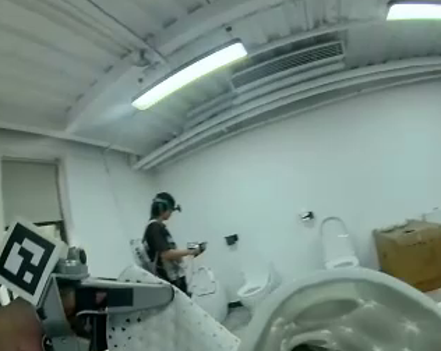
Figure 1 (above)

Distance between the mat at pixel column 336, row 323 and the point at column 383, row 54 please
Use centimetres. 346 cm.
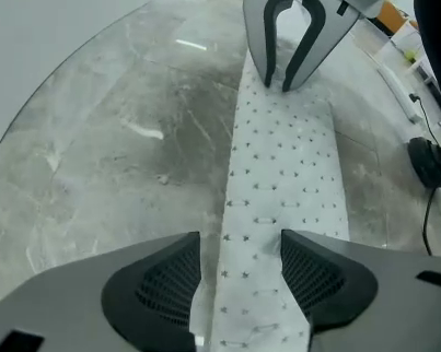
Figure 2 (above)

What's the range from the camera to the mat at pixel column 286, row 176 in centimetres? 12 cm.
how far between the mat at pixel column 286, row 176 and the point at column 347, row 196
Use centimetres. 13 cm.
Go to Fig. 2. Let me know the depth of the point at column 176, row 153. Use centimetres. 15 cm.
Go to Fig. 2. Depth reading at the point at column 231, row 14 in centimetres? 27 cm.
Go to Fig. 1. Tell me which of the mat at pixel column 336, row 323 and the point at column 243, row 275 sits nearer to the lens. The mat at pixel column 336, row 323.
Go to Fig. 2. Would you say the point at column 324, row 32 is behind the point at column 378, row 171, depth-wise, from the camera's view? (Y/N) N.
